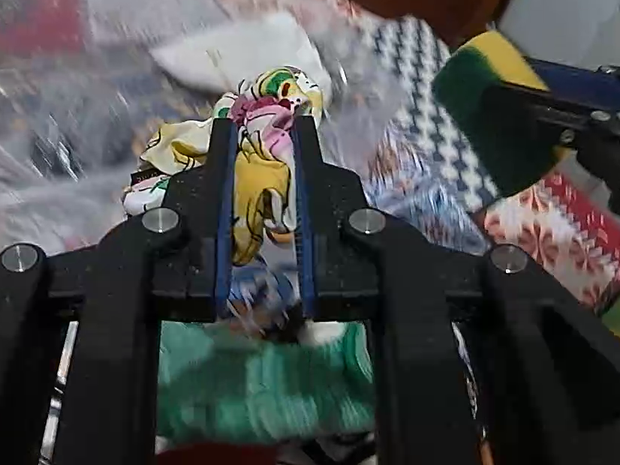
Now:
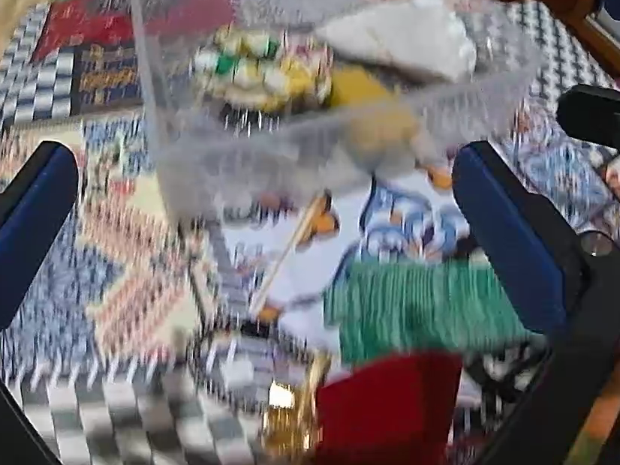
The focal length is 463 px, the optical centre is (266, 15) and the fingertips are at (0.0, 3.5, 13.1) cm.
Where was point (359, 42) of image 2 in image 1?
[198, 68]
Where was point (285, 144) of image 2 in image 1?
[90, 196]
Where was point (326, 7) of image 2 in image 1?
[183, 21]
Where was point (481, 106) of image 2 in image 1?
[335, 144]
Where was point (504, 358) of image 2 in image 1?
[341, 441]
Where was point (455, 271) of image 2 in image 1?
[273, 355]
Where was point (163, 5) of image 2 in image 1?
[7, 18]
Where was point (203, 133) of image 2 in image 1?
[12, 173]
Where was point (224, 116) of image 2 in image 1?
[32, 157]
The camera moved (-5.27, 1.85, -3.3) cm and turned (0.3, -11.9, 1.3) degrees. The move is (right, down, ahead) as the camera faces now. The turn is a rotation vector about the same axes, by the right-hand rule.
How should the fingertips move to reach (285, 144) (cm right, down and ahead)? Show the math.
Same point in image 1: (90, 196)
Lens distortion: too large to triangulate
Estimated depth ≈ 21.8 cm
Right of the camera = (x - centre x) * depth / focal length = (285 - 266) * 21.8 / 463 = 0.9 cm
Down from the camera = (y - centre y) * depth / focal length = (144 - 15) * 21.8 / 463 = 6.1 cm
From the fingertips = (right, down, depth) - fingertips = (0.9, 6.1, 21.8) - (0.0, 3.5, 13.1) = (0.9, 2.6, 8.7) cm
Would the fingertips close on that exact spot? no
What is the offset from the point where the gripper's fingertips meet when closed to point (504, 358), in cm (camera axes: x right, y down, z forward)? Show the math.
Same point in image 1: (341, 441)
Lens distortion: too large to triangulate
Estimated depth ≈ 16.6 cm
Right of the camera ≈ 12.4 cm
Down from the camera ≈ 17.9 cm
From the fingertips = (right, down, depth) - fingertips = (12.4, 17.9, 16.6) - (0.0, 3.5, 13.1) = (12.4, 14.4, 3.5) cm
Would the fingertips close on that exact spot? no
